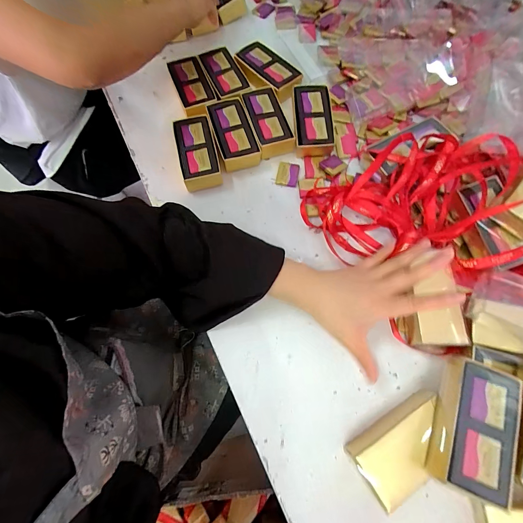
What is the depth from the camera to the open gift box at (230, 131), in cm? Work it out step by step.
Opposite edges: (221, 100), (245, 168)
Real span across the view ≈ 11.0 cm
Apparent span = √((245 - 221)² + (168 - 100)²) = 72 px
Focal length ≈ 280 px
Depth = focal length · real span / apparent span = 280 · 11.0 / 72 = 42.8 cm
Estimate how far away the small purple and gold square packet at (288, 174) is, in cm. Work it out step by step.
Opposite edges: (289, 163), (285, 186)
Real span across the view ≈ 3.7 cm
Apparent span = √((289 - 285)² + (186 - 163)²) = 23 px
Depth = focal length · real span / apparent span = 280 · 3.7 / 23 = 45.0 cm
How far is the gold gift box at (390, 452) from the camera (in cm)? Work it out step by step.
Opposite edges: (350, 457), (436, 394)
Real span across the view ≈ 11.5 cm
Apparent span = √((436 - 350)² + (457 - 394)²) = 107 px
Depth = focal length · real span / apparent span = 280 · 11.5 / 107 = 30.1 cm
